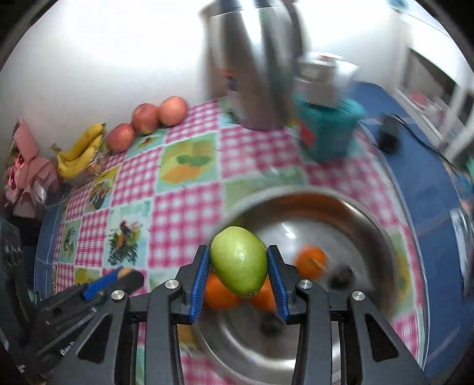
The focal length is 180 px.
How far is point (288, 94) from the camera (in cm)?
24.5
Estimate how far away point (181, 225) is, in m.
0.256
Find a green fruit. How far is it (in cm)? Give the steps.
Pixel: (237, 253)
Edges: (218, 276), (263, 246)
Size in pixels = sqrt((263 - 218)**2 + (276 - 246)**2) = 54 px
True size ~ 3.5 cm
Depth = focal length * true size / size in pixels = 180 * 3.5 / 54 = 11.7 cm
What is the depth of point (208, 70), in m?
0.331
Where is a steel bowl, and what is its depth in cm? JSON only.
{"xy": [251, 349], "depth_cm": 16.0}
